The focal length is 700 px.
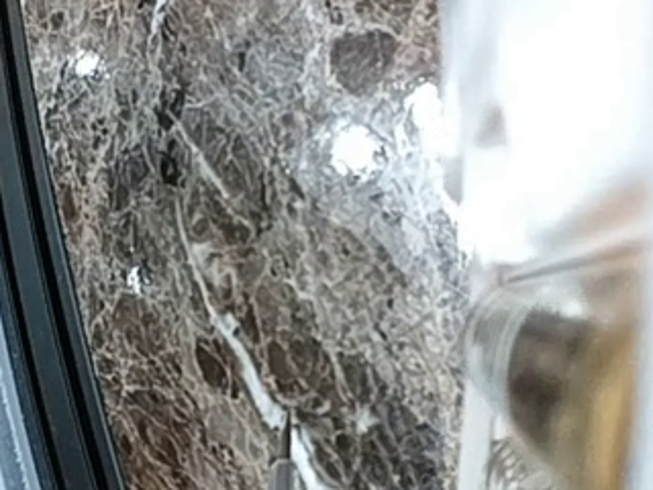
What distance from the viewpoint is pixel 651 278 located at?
0.110m

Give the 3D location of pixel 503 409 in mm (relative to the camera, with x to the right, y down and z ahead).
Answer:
(34, 30, 127)

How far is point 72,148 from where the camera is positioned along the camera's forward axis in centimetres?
22.3

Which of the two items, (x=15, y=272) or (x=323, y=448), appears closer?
(x=323, y=448)

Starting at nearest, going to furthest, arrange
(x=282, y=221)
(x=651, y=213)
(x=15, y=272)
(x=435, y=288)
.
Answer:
(x=651, y=213) < (x=435, y=288) < (x=282, y=221) < (x=15, y=272)

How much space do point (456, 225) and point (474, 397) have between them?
33mm

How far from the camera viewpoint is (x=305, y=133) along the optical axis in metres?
0.159

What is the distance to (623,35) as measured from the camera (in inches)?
4.44

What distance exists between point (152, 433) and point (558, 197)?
13.4 cm

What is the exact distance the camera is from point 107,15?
21.2cm

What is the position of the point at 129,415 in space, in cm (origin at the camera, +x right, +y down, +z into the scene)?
(-5.9, 5.1, 20.1)

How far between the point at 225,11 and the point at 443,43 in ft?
0.221

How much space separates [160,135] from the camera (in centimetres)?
19.3

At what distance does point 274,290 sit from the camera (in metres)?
0.164

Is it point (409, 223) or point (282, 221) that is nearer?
point (409, 223)

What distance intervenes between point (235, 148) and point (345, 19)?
0.143ft

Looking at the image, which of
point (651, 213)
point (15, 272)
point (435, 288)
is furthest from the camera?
point (15, 272)

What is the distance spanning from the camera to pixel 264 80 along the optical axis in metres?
0.167

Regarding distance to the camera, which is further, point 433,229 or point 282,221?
point 282,221

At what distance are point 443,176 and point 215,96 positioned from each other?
2.80 inches

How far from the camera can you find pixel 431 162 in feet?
0.452

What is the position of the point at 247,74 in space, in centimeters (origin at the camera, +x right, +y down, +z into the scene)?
(-1.9, -4.3, 17.1)

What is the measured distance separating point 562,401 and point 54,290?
6.98 inches
